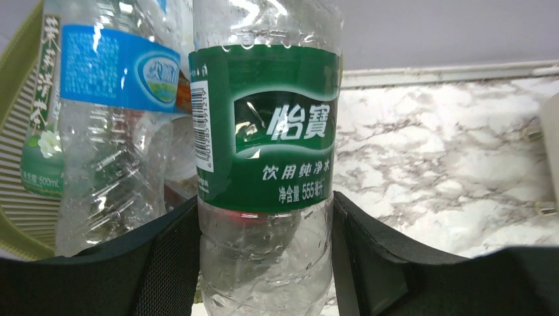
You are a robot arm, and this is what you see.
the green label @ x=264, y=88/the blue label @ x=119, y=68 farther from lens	The blue label
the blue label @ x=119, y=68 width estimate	4.2 centimetres
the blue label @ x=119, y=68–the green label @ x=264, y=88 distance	11.3 centimetres
